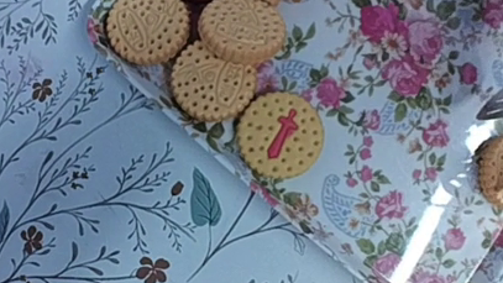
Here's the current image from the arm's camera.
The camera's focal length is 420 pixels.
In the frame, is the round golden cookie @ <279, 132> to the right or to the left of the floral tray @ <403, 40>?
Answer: left
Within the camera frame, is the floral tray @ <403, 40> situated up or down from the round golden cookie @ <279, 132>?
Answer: up
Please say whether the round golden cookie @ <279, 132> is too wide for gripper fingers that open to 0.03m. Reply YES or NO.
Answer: YES.
